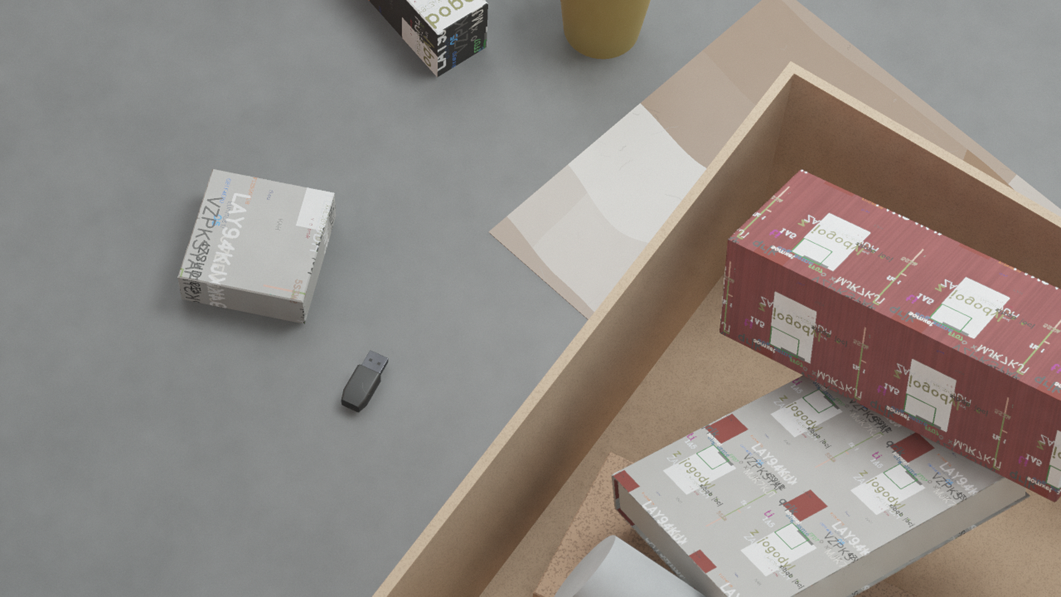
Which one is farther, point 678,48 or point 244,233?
point 678,48

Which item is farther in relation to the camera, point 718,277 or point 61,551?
point 718,277

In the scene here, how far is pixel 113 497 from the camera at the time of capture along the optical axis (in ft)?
4.38

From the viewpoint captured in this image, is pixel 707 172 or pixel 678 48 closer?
pixel 707 172

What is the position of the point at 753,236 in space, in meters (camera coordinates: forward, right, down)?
(1.224, 0.114, -0.032)

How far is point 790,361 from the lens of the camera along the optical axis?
4.087 ft

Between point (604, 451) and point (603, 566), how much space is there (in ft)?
0.67

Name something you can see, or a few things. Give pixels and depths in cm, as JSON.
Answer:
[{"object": "book", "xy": [803, 497], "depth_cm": 119.8}, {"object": "plug", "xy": [364, 381], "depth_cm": 136.3}]

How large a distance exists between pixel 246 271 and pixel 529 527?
222mm

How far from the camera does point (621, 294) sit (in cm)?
121.4

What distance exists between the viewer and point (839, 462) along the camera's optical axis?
1214 mm

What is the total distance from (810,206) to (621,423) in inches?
7.66

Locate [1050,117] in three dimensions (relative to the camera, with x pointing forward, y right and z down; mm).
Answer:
(1481, 322, -112)

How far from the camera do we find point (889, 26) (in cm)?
150.9

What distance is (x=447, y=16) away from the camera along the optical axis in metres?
1.44

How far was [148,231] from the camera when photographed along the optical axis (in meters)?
1.42

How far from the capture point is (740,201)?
4.411 ft

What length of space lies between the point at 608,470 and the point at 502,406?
120 millimetres
